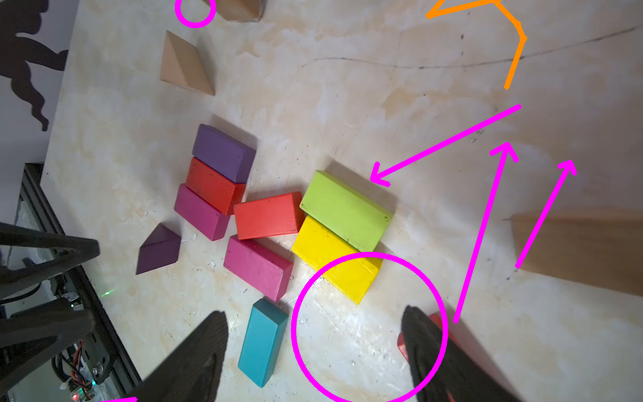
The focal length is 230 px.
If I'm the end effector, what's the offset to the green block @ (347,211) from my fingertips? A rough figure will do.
right: 22 mm, up: 8 mm and forward: 72 mm
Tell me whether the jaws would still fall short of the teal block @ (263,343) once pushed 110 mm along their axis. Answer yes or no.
no
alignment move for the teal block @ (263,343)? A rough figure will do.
left: 44 mm and down: 104 mm
